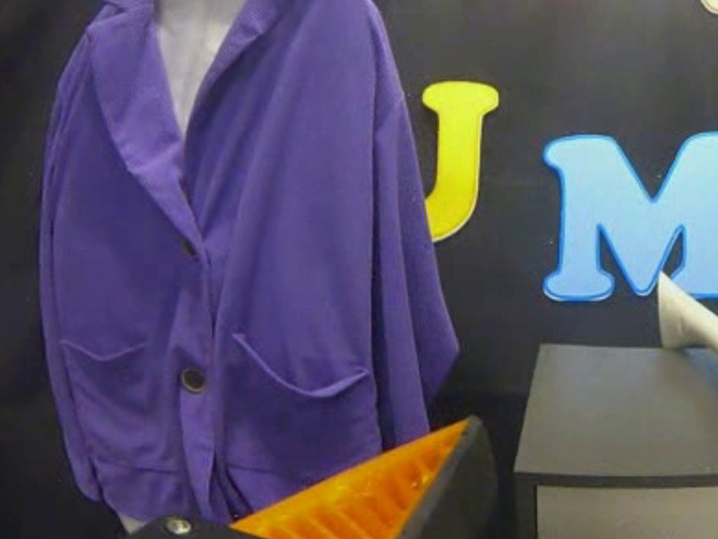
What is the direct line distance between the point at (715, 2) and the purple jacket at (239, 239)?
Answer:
91.3 cm.
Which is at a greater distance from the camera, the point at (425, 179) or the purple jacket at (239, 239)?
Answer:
The point at (425, 179).
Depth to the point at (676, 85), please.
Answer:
84.1 cm.
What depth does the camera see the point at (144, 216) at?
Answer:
50.2 cm.
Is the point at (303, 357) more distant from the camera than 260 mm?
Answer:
Yes.
